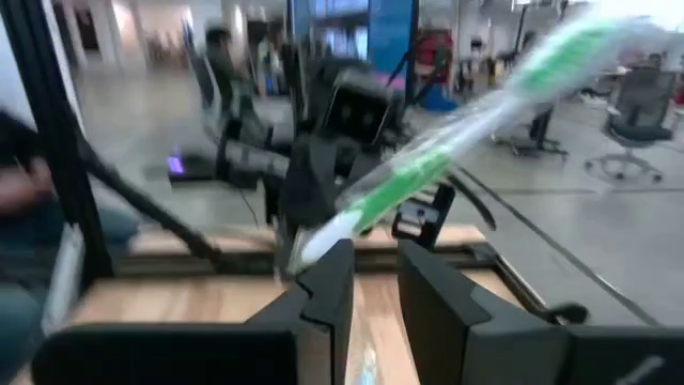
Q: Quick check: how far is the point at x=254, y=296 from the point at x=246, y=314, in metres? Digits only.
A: 0.040
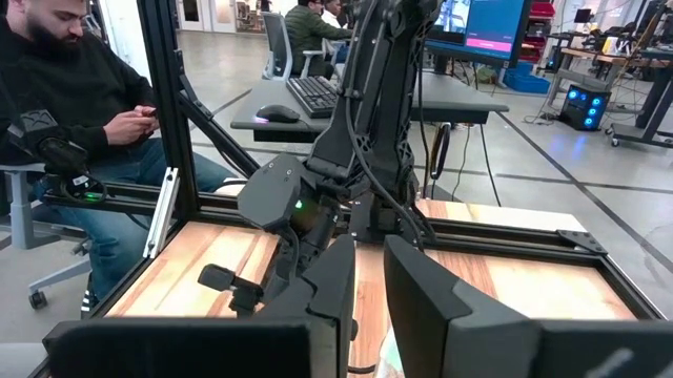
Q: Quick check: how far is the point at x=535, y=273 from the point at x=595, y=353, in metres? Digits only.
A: 0.616
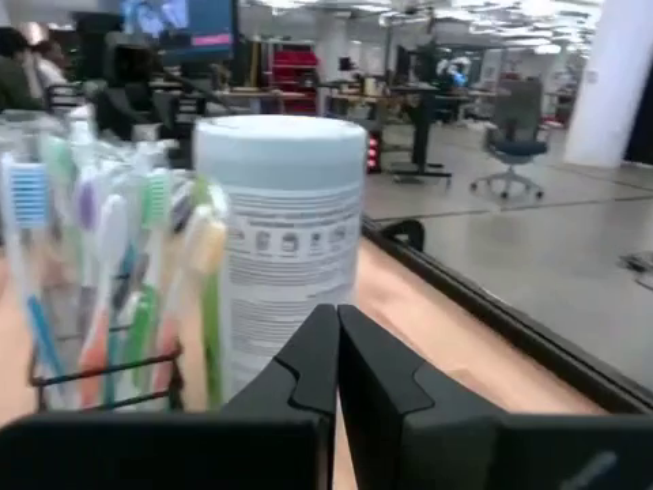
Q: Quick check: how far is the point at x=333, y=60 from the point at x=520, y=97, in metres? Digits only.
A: 2.063
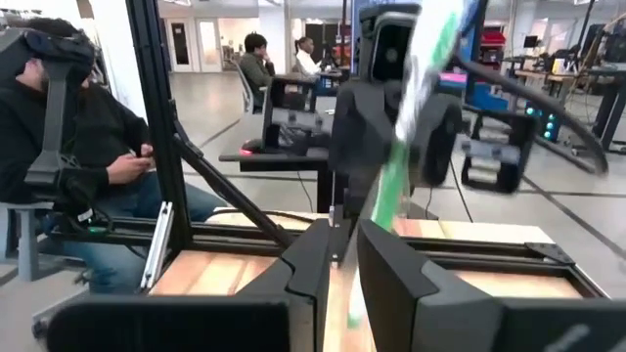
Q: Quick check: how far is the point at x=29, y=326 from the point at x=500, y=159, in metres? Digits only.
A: 1.944
